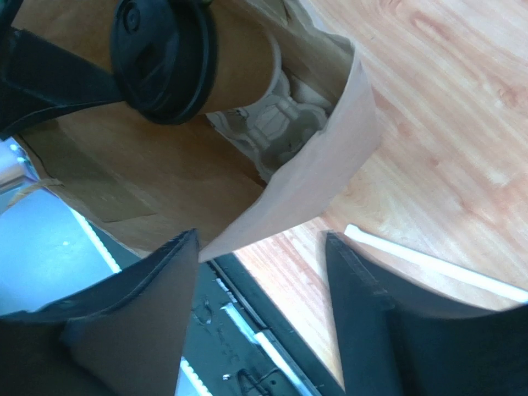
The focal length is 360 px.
Q: Is the separation between the takeout coffee @ (240, 58) and the tool tip below 0.3 metres?
A: yes
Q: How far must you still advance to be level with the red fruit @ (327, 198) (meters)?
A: I can't see the red fruit here.
